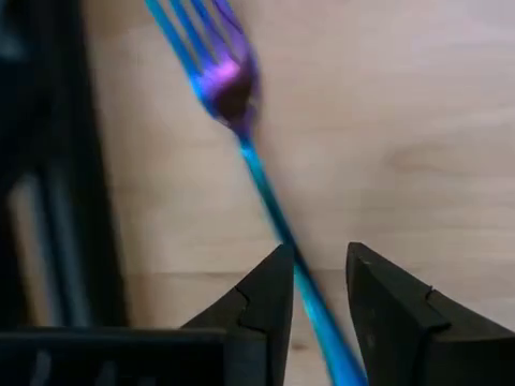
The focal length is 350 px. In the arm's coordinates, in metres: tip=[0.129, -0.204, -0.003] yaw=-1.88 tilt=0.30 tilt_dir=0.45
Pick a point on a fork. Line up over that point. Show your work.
Fork: pixel (221, 68)
Going straight down, the gripper lands at: (314, 245)
Gap right in the image ≈ -0.034 m
Gap up in the image ≈ 0.063 m
Image right, in the arm's axes = (cos(yaw), sin(yaw)) = (cos(-1.88), sin(-1.88)) = (-0.304, -0.953)
Image up, in the arm's axes = (-sin(yaw), cos(yaw)) = (0.953, -0.304)
Move = gap right * image right + gap up * image up = -0.034 * (-0.304, -0.953) + 0.063 * (0.953, -0.304) = (0.070, 0.013) m
Goal = tip + move = (0.129, -0.204) + (0.070, 0.013) = (0.199, -0.191) m
Distance to move = sqrt(0.070^2 + 0.013^2) = 0.071 m
Lined up before the move (within 0.02 m)? 0.071 >= 0.02, so no
